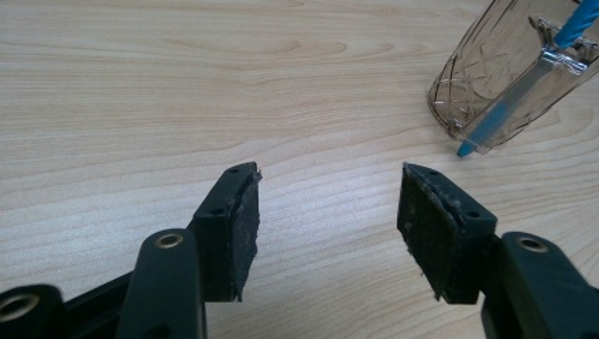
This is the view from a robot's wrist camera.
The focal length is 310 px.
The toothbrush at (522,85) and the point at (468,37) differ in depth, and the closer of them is the toothbrush at (522,85).
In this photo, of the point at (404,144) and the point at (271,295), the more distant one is the point at (404,144).
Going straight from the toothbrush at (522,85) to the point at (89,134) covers 22.3 cm.
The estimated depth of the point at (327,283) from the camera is 14.1 cm.
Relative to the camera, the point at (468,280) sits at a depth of 7.3 cm.
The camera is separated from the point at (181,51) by 20.6 cm.
